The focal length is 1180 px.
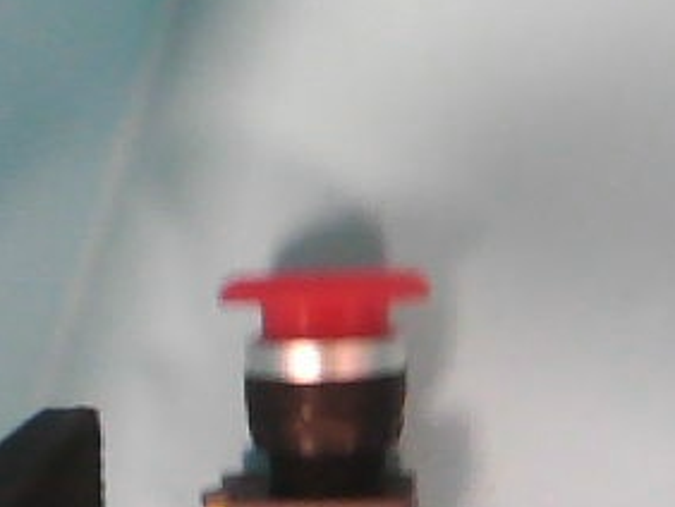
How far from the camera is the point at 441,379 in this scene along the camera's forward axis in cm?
24.5

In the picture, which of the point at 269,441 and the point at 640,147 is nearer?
the point at 269,441

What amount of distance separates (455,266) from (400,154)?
1.04 inches

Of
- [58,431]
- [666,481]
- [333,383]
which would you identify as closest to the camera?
[58,431]

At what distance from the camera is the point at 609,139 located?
0.245 m

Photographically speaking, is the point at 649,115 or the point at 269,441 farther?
the point at 649,115

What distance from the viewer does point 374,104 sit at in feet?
0.813

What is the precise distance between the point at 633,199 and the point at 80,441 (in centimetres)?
16.3

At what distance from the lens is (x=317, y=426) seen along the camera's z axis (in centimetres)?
20.6

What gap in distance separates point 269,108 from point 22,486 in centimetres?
16.0

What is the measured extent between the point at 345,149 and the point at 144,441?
73mm

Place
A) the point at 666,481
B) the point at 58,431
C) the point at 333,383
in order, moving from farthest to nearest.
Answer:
the point at 666,481
the point at 333,383
the point at 58,431

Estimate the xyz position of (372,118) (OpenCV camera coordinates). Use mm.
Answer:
(7, -29, 248)

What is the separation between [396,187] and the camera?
0.247m

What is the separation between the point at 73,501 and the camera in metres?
0.107

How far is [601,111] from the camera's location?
24.6 centimetres

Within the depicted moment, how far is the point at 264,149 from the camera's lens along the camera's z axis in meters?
0.248

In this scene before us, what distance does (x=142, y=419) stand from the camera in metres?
0.246

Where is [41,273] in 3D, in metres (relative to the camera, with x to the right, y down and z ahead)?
(-0.057, 0.004, 0.234)

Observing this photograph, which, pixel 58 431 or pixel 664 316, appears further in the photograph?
pixel 664 316

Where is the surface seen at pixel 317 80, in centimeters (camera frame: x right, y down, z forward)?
(-0.4, -3.7, 24.9)

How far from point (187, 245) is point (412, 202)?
0.157ft

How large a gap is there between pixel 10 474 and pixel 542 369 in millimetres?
161
